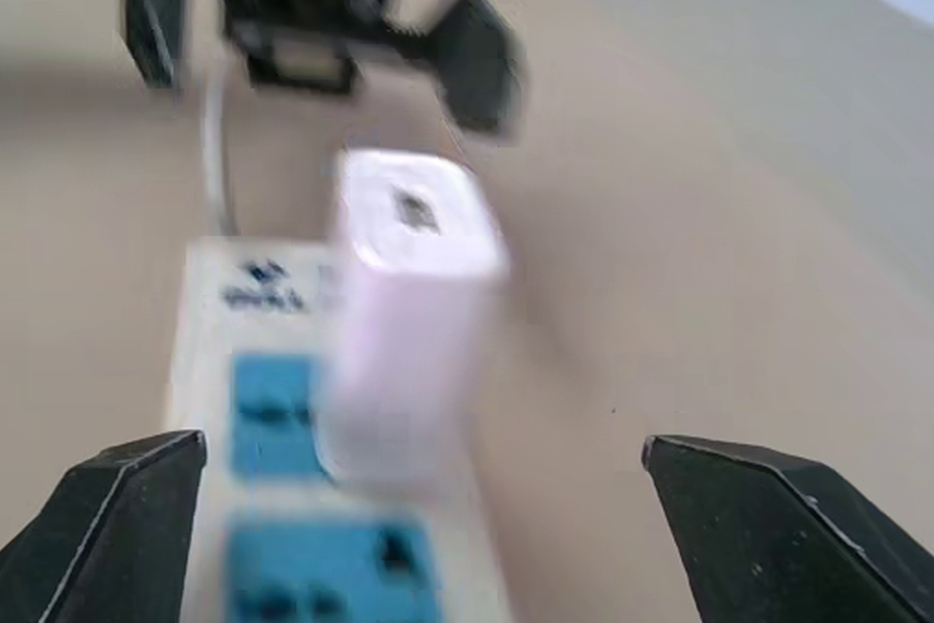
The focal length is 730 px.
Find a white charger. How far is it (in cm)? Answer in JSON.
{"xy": [419, 240], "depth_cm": 10.7}
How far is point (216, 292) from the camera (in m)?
0.159
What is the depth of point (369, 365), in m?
0.113
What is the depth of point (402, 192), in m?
0.118
